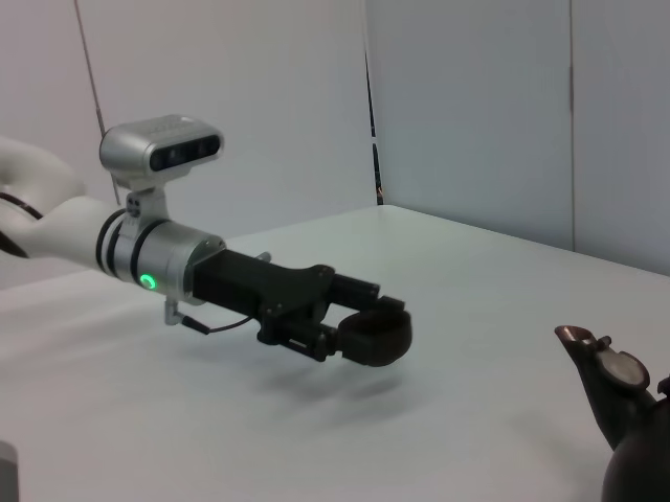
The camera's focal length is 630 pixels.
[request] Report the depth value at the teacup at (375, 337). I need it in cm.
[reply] I'd estimate 42.1 cm.
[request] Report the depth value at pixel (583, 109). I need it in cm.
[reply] I'd estimate 66.9 cm.
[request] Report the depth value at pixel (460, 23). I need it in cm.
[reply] I'd estimate 79.2 cm.
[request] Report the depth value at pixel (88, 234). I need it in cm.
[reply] I'd estimate 48.6 cm.
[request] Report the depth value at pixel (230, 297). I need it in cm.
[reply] I'd estimate 45.7 cm.
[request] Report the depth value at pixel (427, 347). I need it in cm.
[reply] I'd estimate 52.4 cm.
